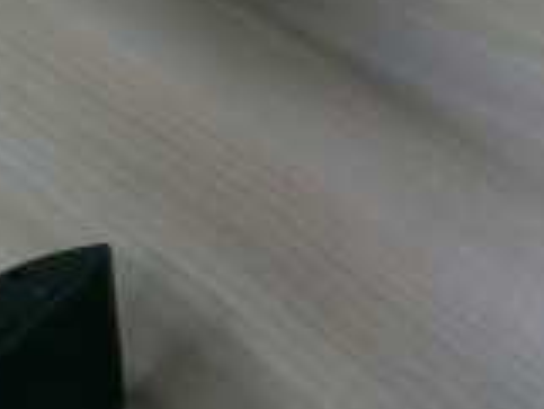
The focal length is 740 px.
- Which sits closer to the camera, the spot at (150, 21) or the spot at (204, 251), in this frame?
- The spot at (204, 251).
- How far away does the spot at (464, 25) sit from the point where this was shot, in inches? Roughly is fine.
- 5 inches.
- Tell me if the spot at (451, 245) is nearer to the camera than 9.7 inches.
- Yes.
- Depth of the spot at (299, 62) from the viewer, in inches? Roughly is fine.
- 5 inches.
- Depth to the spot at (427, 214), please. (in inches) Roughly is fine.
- 4 inches.
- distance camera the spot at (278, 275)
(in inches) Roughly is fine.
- 4 inches.
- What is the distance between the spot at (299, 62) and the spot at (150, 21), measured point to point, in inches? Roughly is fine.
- 1 inch.
